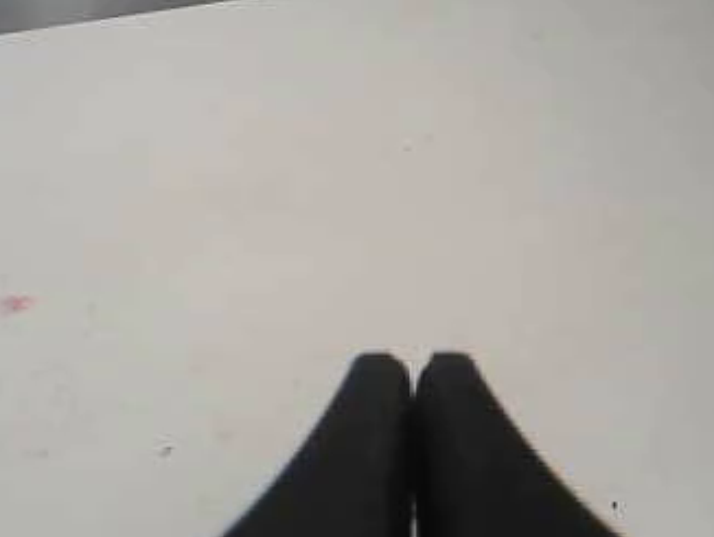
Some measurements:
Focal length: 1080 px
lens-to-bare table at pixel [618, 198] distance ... 46cm
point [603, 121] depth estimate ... 51cm
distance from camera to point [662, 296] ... 41cm
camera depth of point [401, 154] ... 52cm
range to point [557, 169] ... 49cm
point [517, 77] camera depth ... 56cm
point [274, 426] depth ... 39cm
